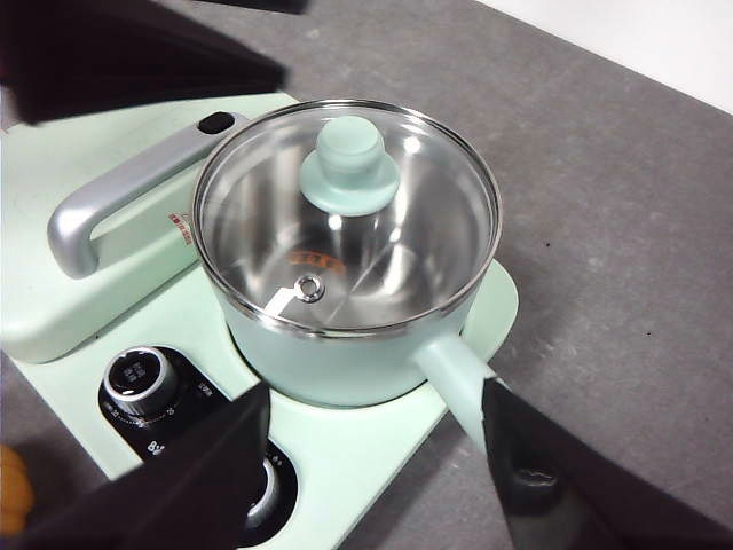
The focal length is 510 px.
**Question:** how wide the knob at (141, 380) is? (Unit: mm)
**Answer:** The knob at (141, 380): about 37mm.

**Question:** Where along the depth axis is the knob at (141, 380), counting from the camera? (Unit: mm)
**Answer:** 277mm, roughly.

